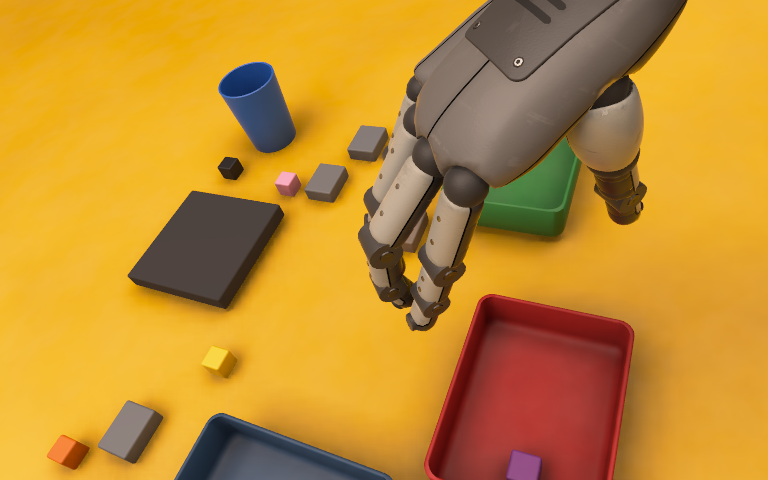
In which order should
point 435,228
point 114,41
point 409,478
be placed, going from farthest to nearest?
point 114,41 → point 409,478 → point 435,228

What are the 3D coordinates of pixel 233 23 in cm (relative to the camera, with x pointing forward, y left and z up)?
(81.4, 22.7, 32.7)

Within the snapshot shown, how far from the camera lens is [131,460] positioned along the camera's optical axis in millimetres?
396

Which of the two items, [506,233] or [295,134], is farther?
[295,134]

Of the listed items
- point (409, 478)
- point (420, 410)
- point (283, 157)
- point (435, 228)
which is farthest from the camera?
point (283, 157)

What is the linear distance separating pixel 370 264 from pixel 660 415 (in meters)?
0.249

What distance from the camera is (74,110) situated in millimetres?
760

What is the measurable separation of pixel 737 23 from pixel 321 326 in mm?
517

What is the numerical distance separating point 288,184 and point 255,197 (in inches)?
1.88

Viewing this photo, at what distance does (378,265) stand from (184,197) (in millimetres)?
442

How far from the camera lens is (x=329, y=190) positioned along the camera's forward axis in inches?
20.26

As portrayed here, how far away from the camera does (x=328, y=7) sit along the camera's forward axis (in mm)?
776

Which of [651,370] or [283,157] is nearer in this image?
[651,370]

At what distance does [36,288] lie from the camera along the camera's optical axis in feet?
1.795

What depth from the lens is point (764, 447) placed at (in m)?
0.315

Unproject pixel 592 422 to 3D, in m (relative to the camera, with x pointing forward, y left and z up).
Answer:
(0.338, -0.131, -0.114)

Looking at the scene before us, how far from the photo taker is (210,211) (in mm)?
526

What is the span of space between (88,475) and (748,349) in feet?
1.554

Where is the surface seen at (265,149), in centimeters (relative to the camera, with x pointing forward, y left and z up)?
(59.0, 13.0, 9.9)

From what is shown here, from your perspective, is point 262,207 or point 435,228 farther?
point 262,207

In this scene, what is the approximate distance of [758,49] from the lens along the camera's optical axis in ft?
1.707

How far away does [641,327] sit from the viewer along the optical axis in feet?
1.236
